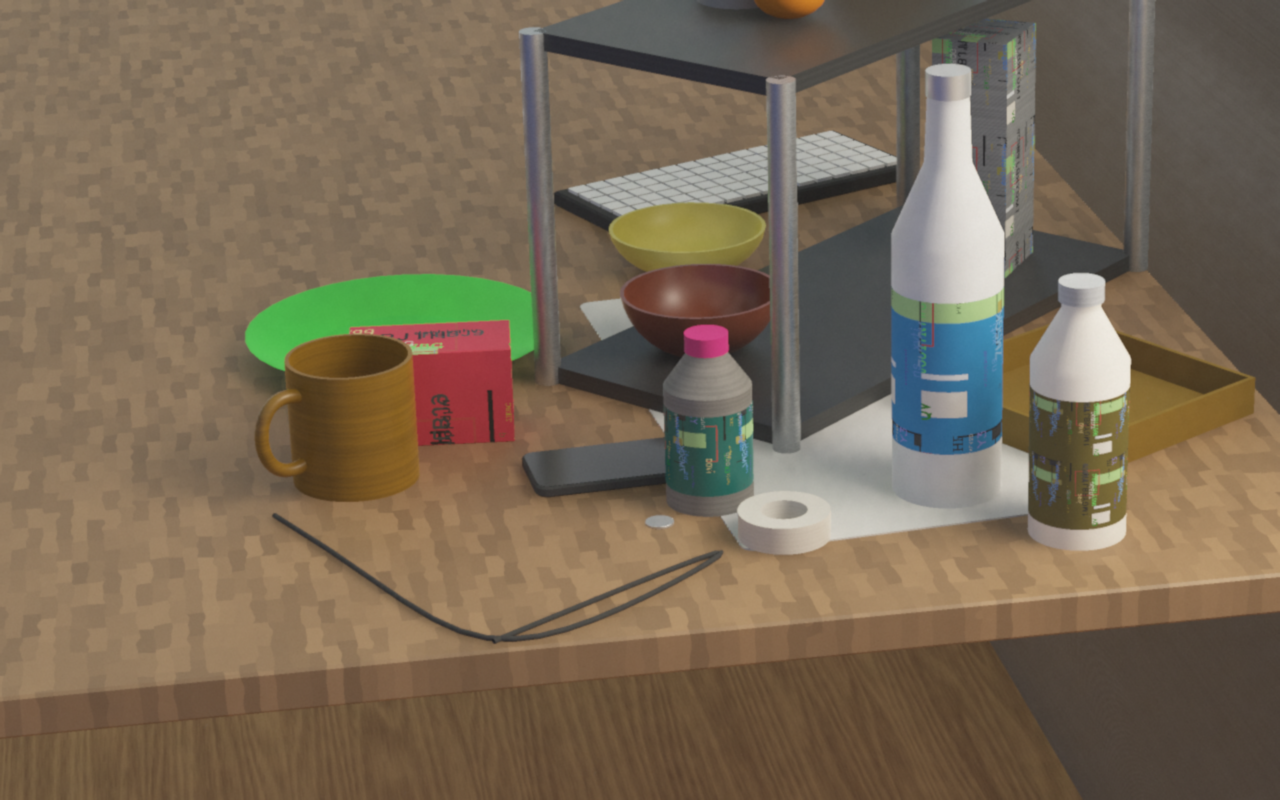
**Work out how far the spot at pixel x=799, y=394 is from the camera's viewpoint. [m] Just the number.**
2.3

**the spot at pixel x=430, y=770 further from lens than the spot at pixel x=1004, y=362**
yes

**What depth does the camera see the bottle at x=947, y=316 at? [m] Just the number.**
2.2

**How far back from the lens is the spot at pixel x=1110, y=422? [m] Just the number.**
2.1

**Please report the distance between the lens and the spot at pixel x=1045, y=475. [m] Just the number.**
2.2

